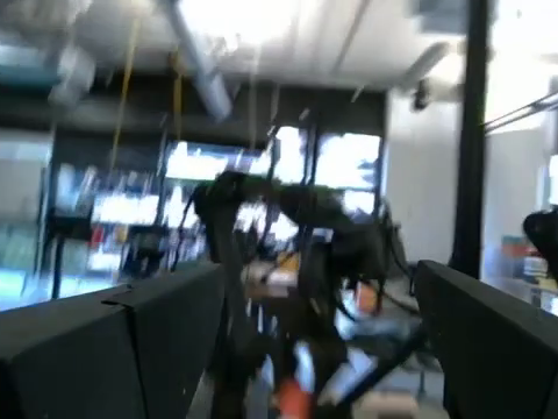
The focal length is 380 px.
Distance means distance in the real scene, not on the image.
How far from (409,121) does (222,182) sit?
4.67m

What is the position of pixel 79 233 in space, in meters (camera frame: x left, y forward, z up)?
(2.225, 4.206, -0.267)

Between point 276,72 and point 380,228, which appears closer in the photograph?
point 380,228

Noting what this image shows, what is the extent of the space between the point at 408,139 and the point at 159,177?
3.13 metres

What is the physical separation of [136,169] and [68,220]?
93.8 cm

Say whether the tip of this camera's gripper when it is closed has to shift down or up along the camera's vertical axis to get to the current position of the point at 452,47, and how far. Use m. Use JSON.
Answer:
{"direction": "up", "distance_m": 1.703}

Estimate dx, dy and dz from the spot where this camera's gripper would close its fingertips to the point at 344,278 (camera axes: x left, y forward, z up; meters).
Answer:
(-0.067, 0.340, -0.063)

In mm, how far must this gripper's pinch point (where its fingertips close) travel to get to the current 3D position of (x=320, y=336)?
340

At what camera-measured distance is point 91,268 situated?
4173 millimetres

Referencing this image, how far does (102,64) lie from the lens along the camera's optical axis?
14.281 ft

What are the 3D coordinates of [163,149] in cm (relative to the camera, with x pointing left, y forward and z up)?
(137.0, 448.4, 70.9)

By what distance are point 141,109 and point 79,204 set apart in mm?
1317

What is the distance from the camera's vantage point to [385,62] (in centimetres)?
424.4

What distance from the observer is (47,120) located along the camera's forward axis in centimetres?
444.1

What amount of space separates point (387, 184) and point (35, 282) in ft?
14.20

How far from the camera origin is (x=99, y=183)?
4.41 meters

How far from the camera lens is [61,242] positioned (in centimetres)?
420.5

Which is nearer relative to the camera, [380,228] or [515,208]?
[380,228]

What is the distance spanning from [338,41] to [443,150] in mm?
2015

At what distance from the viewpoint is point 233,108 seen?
463.3 centimetres

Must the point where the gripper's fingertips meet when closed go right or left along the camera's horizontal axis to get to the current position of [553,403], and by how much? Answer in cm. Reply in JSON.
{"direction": "right", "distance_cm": 3.1}

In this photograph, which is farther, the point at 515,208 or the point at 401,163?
the point at 401,163

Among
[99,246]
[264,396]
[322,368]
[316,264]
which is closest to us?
[322,368]

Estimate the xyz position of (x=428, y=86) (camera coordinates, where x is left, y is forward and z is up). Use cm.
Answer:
(-191.7, 479.2, 157.2)

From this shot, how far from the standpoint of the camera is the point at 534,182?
405.4cm

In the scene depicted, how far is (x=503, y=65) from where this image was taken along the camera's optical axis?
152.65 inches

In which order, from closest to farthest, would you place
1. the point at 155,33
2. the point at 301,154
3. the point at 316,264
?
the point at 316,264
the point at 155,33
the point at 301,154
